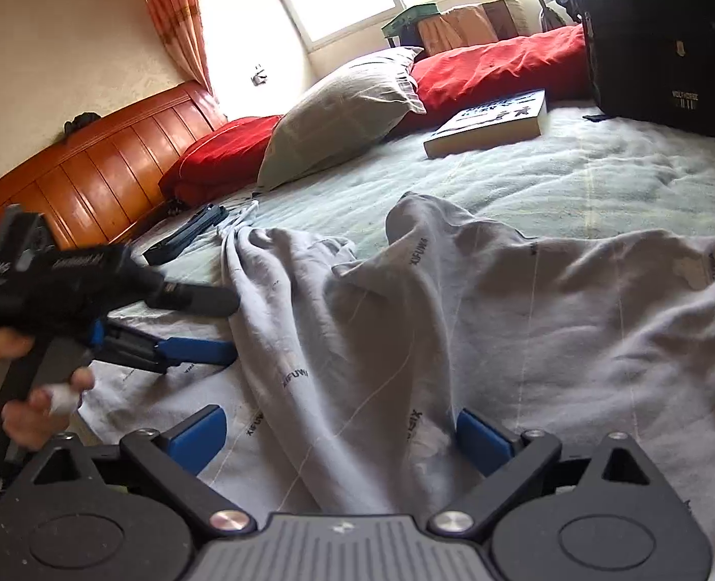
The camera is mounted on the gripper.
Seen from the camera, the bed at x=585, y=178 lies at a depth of 28 centimetres.
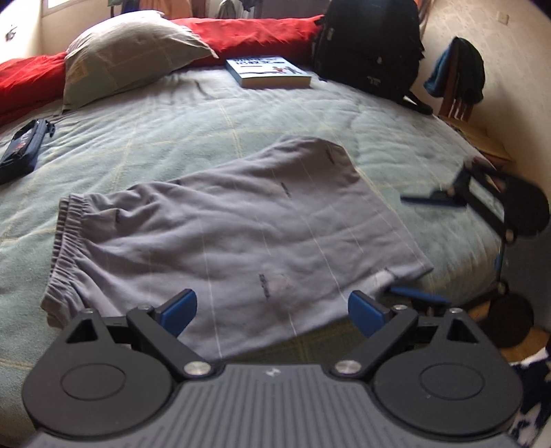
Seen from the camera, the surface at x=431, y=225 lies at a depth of 28 centimetres.
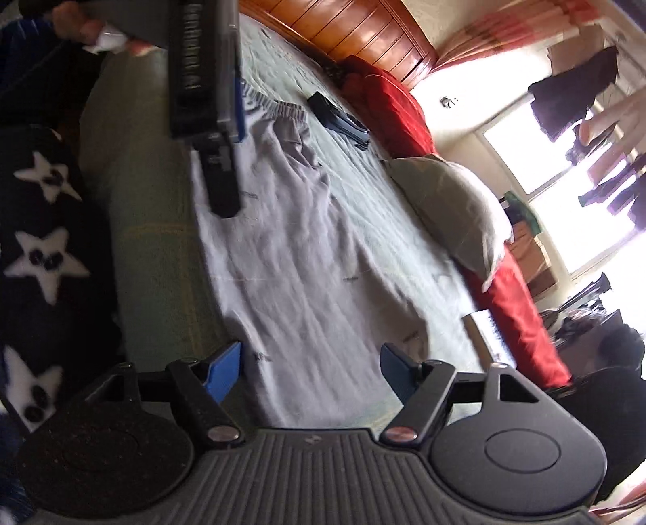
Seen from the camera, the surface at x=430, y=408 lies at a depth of 7 centimetres.
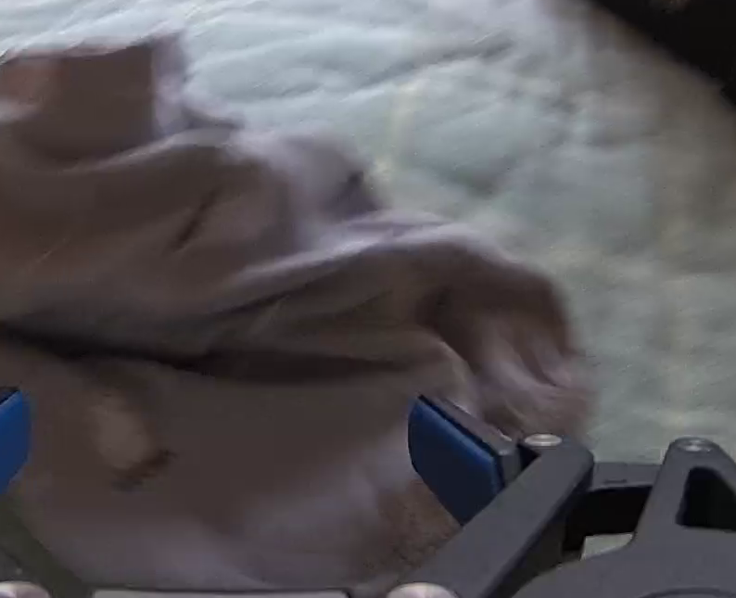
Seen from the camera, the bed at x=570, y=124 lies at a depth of 38 centimetres.
